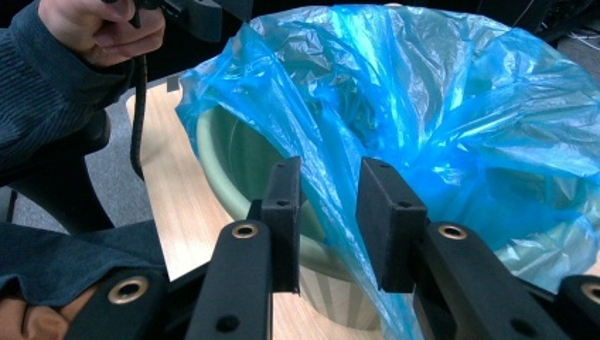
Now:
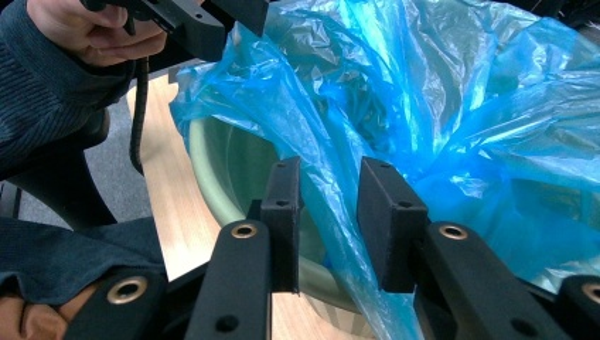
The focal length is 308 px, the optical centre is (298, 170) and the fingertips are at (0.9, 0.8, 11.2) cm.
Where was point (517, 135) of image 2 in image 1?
[489, 129]
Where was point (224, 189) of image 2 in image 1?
[229, 179]
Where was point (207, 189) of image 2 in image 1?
[215, 179]
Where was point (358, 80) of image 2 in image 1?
[349, 83]
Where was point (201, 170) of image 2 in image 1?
[209, 164]
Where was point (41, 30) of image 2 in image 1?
[51, 32]
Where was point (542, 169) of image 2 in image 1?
[511, 158]
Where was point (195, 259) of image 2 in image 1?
[195, 259]
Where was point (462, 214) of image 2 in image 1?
[442, 199]
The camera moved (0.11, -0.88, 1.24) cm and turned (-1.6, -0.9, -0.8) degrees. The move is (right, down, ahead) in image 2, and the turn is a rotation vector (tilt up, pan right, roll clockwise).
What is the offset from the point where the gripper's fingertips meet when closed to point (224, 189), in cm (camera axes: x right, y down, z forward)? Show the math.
Match in image 1: (229, 179)
Lens distortion: small
Without the rotation = (229, 179) rotated by (1.6, 0.9, 0.8) degrees = (234, 169)
Shift in y = 169 - 189 = -20 px
Pixels from centre = 169 - 170 = -1 px
Depth = (focal length · move down - pixels from centre · move ahead) / shift = (308 · (-0.88) - (-1) · 1.24) / (-20) = (-271.04 - (-1.24)) / (-20) = -269.8 / (-20) = 13.5 cm
Right of the camera = (x - centre x) · depth / focal length = (224 - 298) · 13.5 / 308 = -3.2 cm
Down from the camera = (y - centre y) · depth / focal length = (189 - 170) · 13.5 / 308 = 0.8 cm
From the fingertips = (right, down, depth) - fingertips = (-3.2, 0.8, 13.5) - (0.9, 0.8, 11.2) = (-4.1, 0.0, 2.3) cm
Between the fingers? no
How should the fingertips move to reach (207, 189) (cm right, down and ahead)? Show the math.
Match in image 1: (215, 179)
Lens distortion: small
Without the rotation = (215, 179) rotated by (1.6, 0.9, 0.8) degrees = (220, 169)
Shift in y = 169 - 189 = -20 px
Pixels from centre = 169 - 170 = -1 px
Depth = (focal length · move down - pixels from centre · move ahead) / shift = (308 · (-0.88) - (-1) · 1.24) / (-20) = (-271.04 - (-1.24)) / (-20) = -269.8 / (-20) = 13.5 cm
Right of the camera = (x - centre x) · depth / focal length = (207 - 298) · 13.5 / 308 = -4.0 cm
Down from the camera = (y - centre y) · depth / focal length = (189 - 170) · 13.5 / 308 = 0.8 cm
From the fingertips = (right, down, depth) - fingertips = (-4.0, 0.8, 13.5) - (0.9, 0.8, 11.2) = (-4.9, 0.0, 2.3) cm
Between the fingers? no
